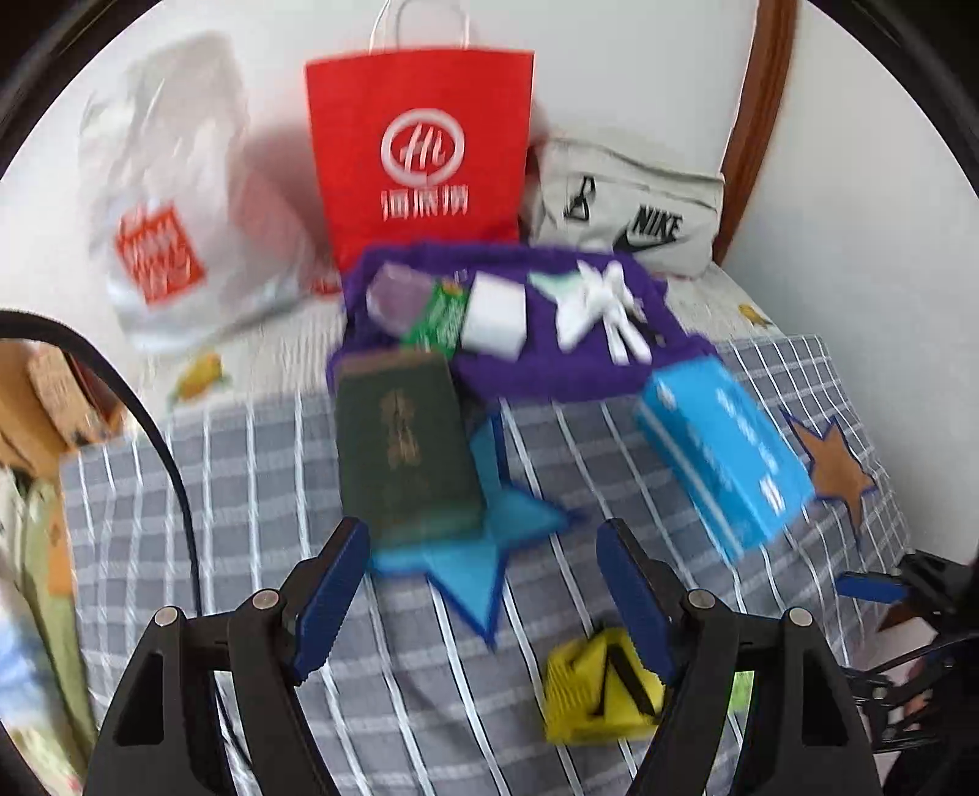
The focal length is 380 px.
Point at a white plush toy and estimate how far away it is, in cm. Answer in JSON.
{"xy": [602, 306], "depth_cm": 32.5}
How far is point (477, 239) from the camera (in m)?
0.404
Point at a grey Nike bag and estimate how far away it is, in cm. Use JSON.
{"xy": [631, 214], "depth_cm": 39.7}
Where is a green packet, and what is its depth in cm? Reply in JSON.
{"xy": [437, 315], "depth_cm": 33.6}
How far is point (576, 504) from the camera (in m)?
0.260
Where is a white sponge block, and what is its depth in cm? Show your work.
Pixel: (493, 312)
Edge pixels: (467, 310), (526, 324)
Size in pixels = sqrt((526 - 467)^2 + (324 - 310)^2) = 61 px
True size: about 5.2 cm
Distance from the camera = focal length * true size / size in pixels = 380 * 5.2 / 61 = 32.4 cm
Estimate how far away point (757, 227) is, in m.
0.522
